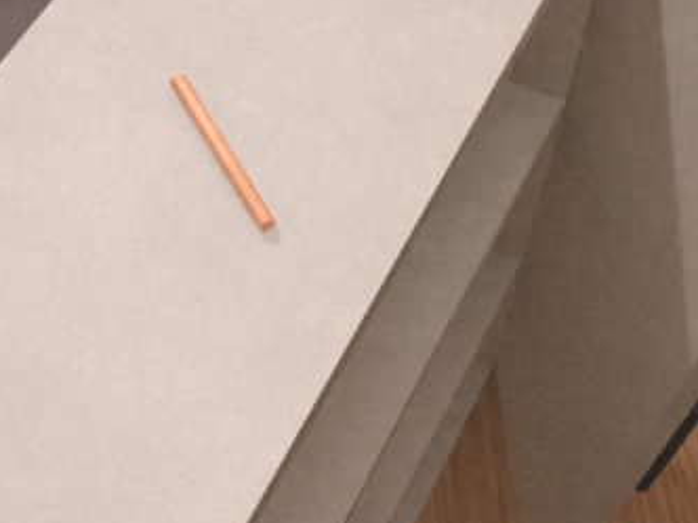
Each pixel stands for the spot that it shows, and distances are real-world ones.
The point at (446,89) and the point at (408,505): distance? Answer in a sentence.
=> In the real scene, the point at (446,89) and the point at (408,505) are separated by 61.9cm, point to point.
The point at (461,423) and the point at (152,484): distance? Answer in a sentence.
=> In the real scene, the point at (461,423) and the point at (152,484) are separated by 69.7cm, point to point.
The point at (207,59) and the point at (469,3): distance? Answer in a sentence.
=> In the real scene, the point at (207,59) and the point at (469,3) are separated by 11.7cm, point to point.
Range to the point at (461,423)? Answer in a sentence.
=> Looking through the camera, the point at (461,423) is about 104.7cm away.
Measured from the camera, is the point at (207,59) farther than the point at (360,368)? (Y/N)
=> N
